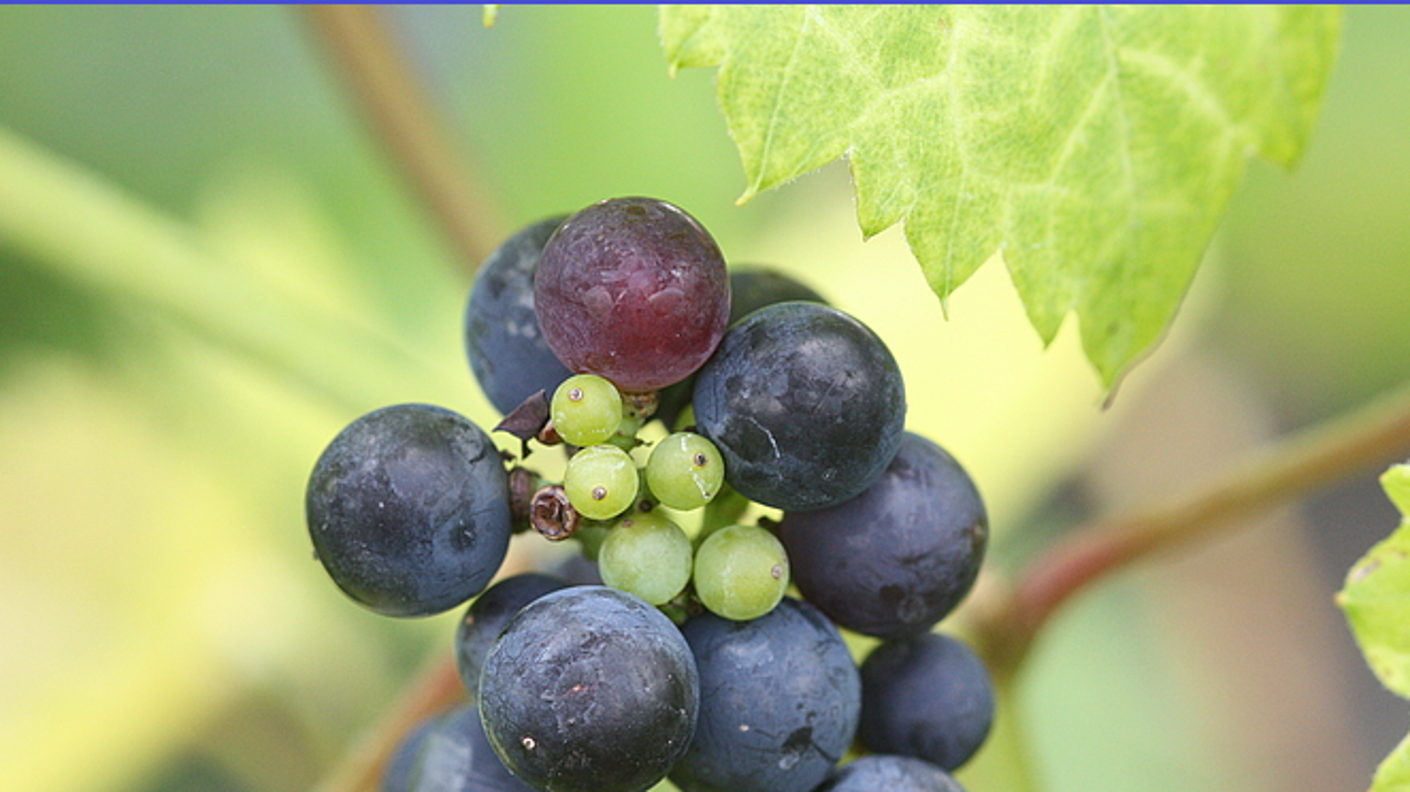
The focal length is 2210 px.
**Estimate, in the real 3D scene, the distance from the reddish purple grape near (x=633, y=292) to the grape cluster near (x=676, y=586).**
The distance is about 2.0 centimetres.

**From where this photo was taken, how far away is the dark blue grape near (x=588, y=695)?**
Close to 13.8 centimetres.

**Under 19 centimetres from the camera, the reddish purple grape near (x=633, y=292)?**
Yes.

